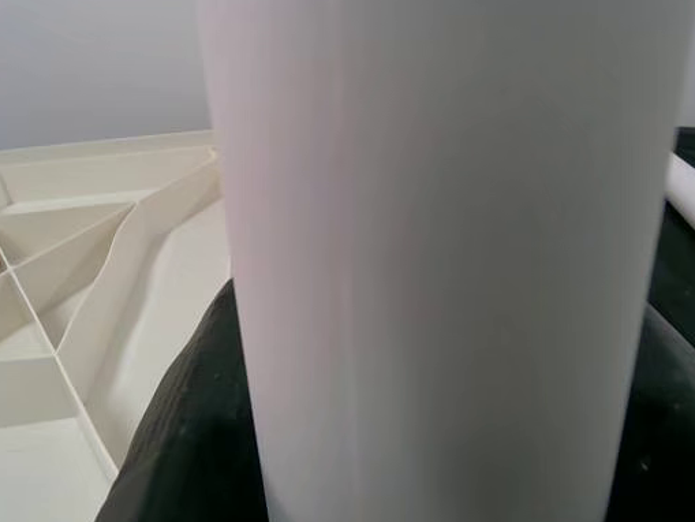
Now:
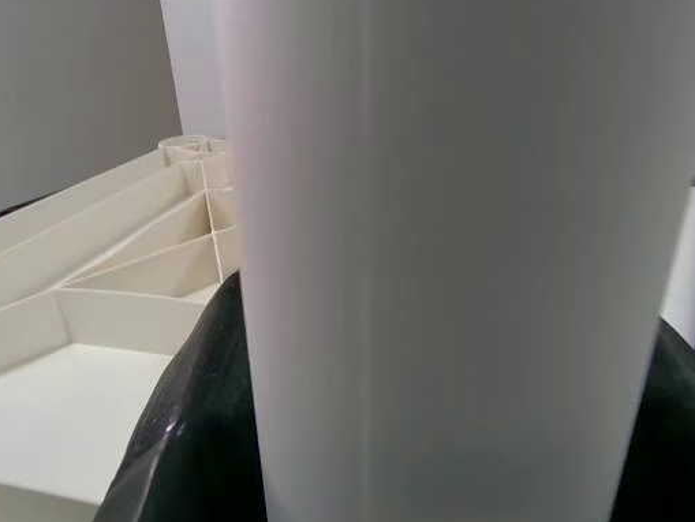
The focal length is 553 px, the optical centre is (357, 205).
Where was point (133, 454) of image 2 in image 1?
on the gripper
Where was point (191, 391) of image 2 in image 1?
on the gripper
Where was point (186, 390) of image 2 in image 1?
on the gripper
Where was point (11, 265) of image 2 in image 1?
out of view
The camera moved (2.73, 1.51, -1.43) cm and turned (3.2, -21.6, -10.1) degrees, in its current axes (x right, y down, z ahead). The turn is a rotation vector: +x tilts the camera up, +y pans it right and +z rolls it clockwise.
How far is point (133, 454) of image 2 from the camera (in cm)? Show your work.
In image 1: it moves with the camera, so can't triangulate
Depth ≈ 5.7 cm
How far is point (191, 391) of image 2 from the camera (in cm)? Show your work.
In image 1: it moves with the camera, so can't triangulate
Depth ≈ 6.1 cm
